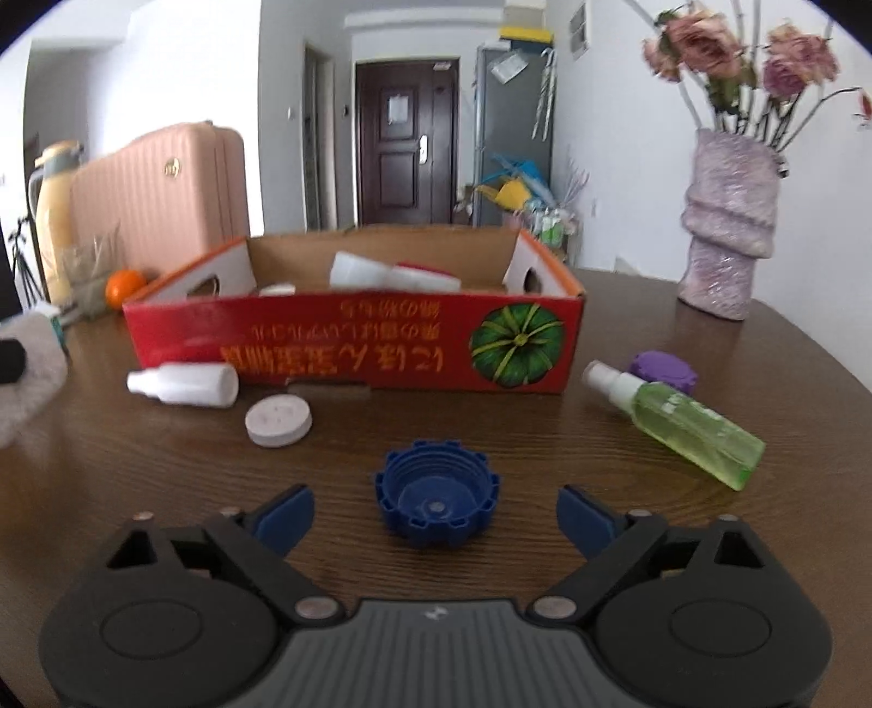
Q: If the blue cap at (437, 493) gets picked up only if it is not farther from the camera than the vase at (731, 212), does the blue cap at (437, 493) get picked up?
A: yes
Q: To push the blue cap at (437, 493) away from the vase at (731, 212), which side of the blue cap at (437, 493) does my hand go on, right or left, from the camera's view?
A: right
Q: Which side edge of the frame is the vase at (731, 212) farthest from: left or right?
A: left
Q: Flicking between left and right images of a stereo camera here, which would appear to jump more: the blue cap at (437, 493) or the vase at (731, 212)?
A: the blue cap
